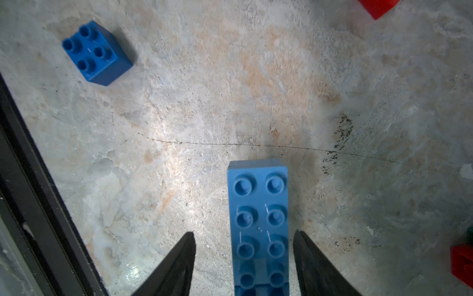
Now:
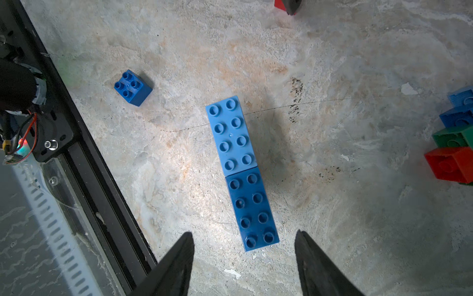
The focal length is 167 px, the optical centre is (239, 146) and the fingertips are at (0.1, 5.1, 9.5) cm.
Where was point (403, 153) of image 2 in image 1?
[431, 240]
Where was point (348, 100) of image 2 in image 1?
[399, 164]
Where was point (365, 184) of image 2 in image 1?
[380, 264]
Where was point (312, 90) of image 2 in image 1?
[361, 138]
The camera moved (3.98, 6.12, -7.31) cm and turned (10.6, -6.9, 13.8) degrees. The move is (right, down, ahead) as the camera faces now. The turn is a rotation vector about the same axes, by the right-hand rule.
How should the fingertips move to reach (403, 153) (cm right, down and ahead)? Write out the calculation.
In image 1: (431, 240)
Lens distortion: small
Corrected for the turn = (431, 240) rotated by (-10.6, 6.9, -13.8) degrees = (543, 239)
Parallax in x = 543 - 403 = 140 px
Pixels from centre = 543 - 239 = 304 px
Depth = (focal length · move right - pixels from centre · move ahead) / parallax = (167 · 3.98 - 304 · (-7.31)) / 140 = (664.66 - (-2222.24)) / 140 = 2886.9 / 140 = 20.6 cm
Right of the camera ≈ 20.4 cm
Down from the camera ≈ 0.8 cm
From the fingertips = (right, down, depth) - fingertips = (20.4, 0.8, 20.6) - (0.1, 5.1, 9.5) = (20.3, -4.3, 11.1) cm
Is that point where the fingertips would close? no
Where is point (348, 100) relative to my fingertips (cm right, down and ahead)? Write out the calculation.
In image 1: (399, 164)
Lens distortion: small
Corrected for the turn = (399, 164) rotated by (-10.6, 6.9, -13.8) degrees = (450, 152)
Parallax in x = 450 - 348 = 102 px
Pixels from centre = 450 - 239 = 211 px
Depth = (focal length · move right - pixels from centre · move ahead) / parallax = (167 · 3.98 - 211 · (-7.31)) / 102 = (664.66 - (-1542.41)) / 102 = 2207.07 / 102 = 21.6 cm
Right of the camera ≈ 14.1 cm
Down from the camera ≈ -5.6 cm
From the fingertips = (right, down, depth) - fingertips = (14.1, -5.6, 21.6) - (0.1, 5.1, 9.5) = (14.0, -10.7, 12.1) cm
Is that point where the fingertips would close? no
